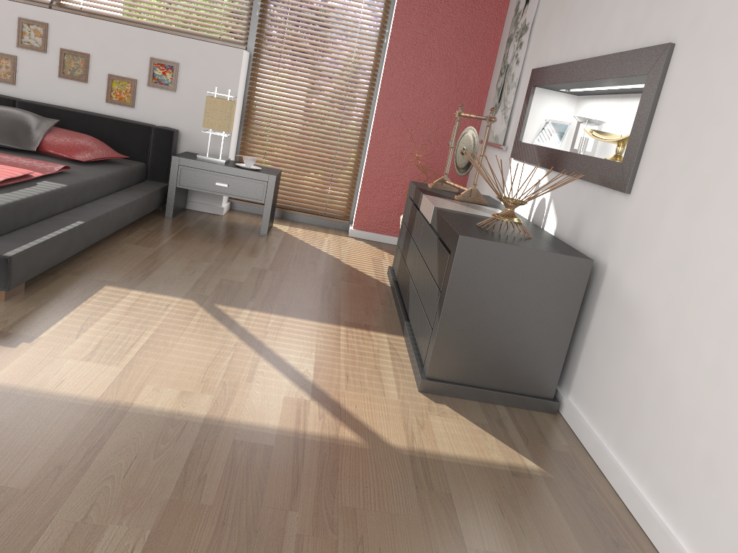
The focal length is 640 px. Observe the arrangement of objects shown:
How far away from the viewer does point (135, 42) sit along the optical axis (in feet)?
14.7

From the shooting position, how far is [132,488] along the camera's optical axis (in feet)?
4.98

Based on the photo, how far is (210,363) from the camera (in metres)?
2.26

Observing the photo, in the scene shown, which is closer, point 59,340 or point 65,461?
point 65,461

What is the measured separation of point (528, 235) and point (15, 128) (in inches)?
124

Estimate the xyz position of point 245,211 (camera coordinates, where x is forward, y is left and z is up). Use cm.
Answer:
(512, 99, 52)

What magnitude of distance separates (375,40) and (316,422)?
3.58 metres

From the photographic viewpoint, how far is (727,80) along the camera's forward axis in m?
1.80

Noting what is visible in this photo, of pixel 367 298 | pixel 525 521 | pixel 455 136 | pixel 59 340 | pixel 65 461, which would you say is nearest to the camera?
pixel 65 461

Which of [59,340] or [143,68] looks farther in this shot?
[143,68]

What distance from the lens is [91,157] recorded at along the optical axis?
3.94 meters

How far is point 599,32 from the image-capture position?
110 inches

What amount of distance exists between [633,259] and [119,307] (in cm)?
197

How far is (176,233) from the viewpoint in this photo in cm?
399

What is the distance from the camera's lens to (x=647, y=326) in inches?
78.0

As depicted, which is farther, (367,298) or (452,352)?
(367,298)

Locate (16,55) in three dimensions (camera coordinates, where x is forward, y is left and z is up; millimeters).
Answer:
(4463, 2459, 1543)

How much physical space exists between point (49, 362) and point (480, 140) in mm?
3401

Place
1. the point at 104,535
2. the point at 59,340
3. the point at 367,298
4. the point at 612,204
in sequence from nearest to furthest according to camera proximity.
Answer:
the point at 104,535 < the point at 59,340 < the point at 612,204 < the point at 367,298

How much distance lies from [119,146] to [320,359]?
2.80 m

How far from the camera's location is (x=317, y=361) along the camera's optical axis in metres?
2.48

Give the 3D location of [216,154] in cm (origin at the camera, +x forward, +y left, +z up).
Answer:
(469, 112, 90)

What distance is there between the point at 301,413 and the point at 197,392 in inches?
13.4
